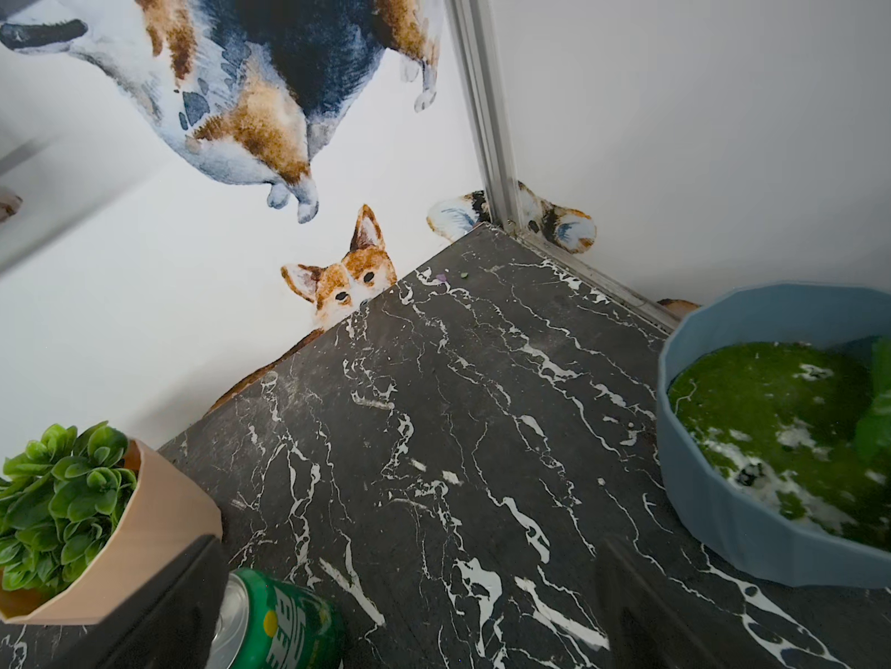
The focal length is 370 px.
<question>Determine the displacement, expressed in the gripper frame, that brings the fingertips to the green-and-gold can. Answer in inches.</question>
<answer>3.2 inches to the left, then 6.3 inches down, then 2.7 inches forward</answer>
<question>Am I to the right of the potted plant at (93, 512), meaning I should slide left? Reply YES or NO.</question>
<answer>YES</answer>
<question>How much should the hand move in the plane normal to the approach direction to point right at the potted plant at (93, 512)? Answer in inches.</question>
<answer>9.6 inches to the left, then 5.9 inches down</answer>
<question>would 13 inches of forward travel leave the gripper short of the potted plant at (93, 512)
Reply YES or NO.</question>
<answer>NO</answer>
